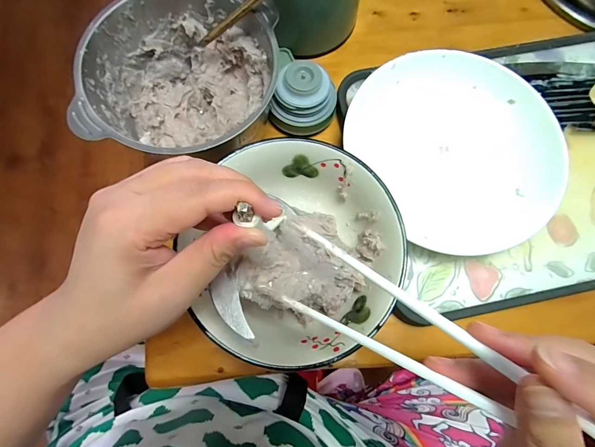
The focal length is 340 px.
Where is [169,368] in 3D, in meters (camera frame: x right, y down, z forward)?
(-0.125, 0.141, 0.331)

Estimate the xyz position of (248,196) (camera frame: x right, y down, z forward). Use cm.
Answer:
(-2.5, -1.3, 17.1)

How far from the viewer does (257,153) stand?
0.987 ft

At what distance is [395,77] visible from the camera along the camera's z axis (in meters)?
0.367

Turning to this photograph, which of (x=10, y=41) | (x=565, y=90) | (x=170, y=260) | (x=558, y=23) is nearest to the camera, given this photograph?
(x=170, y=260)

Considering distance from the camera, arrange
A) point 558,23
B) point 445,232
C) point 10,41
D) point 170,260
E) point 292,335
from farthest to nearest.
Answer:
1. point 10,41
2. point 558,23
3. point 445,232
4. point 292,335
5. point 170,260

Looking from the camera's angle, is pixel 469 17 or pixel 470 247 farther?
pixel 469 17

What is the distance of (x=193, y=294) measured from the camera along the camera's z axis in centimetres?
18.5

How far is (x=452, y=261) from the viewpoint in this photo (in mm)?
342

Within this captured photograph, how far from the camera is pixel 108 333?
0.176 metres

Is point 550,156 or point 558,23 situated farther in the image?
point 558,23

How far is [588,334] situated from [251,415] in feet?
1.133

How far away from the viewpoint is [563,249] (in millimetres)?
347

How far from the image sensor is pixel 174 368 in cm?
33.1

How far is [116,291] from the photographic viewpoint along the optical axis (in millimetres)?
169

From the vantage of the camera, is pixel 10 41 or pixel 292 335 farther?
pixel 10 41

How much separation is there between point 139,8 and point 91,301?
0.293 metres

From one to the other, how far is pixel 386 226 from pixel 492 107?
0.656 feet

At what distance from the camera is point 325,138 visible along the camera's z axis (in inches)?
15.64

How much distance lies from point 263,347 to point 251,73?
0.267 m

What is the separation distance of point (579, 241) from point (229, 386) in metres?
0.413

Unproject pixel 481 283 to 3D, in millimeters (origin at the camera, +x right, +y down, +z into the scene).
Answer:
(182, 59, 336)
